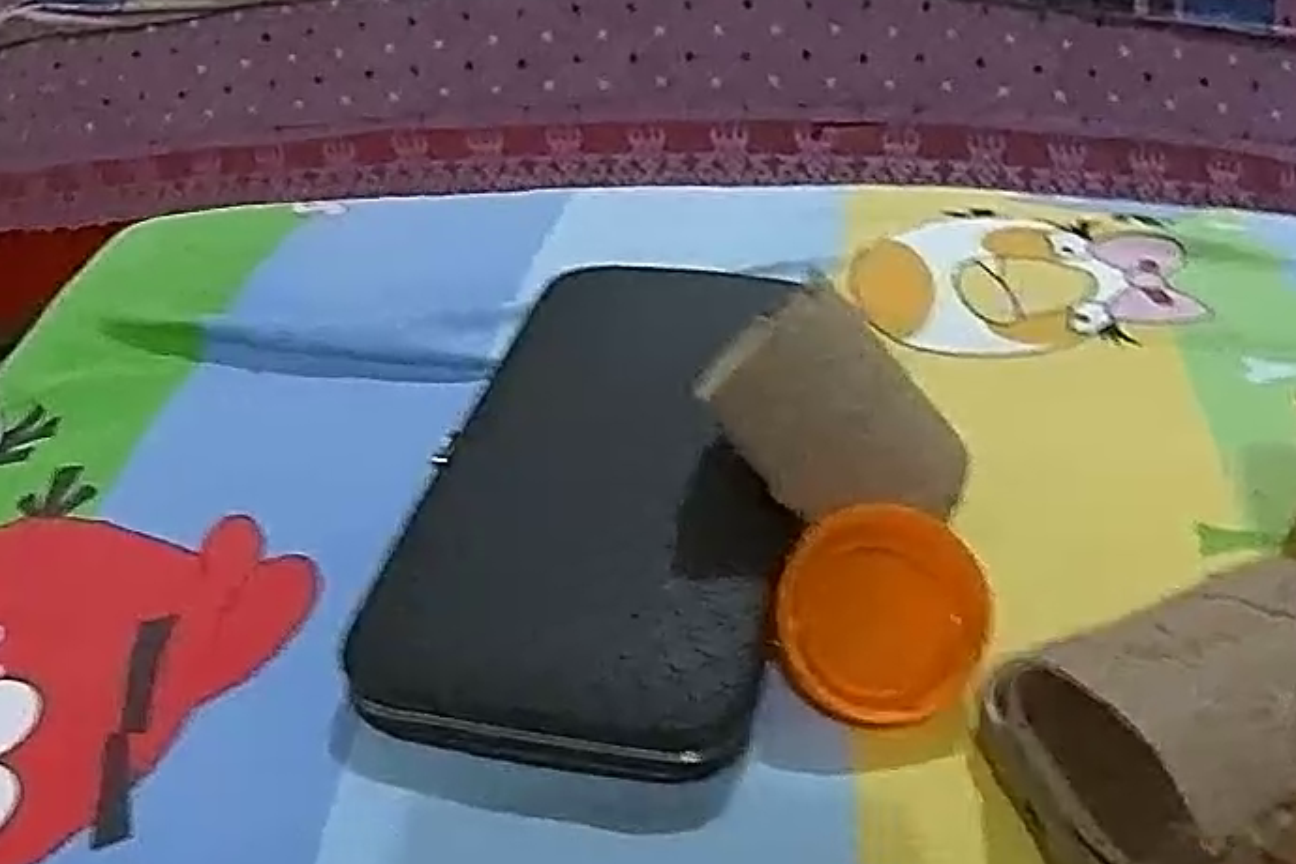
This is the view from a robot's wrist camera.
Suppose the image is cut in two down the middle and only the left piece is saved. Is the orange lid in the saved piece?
no
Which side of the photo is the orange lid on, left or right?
right
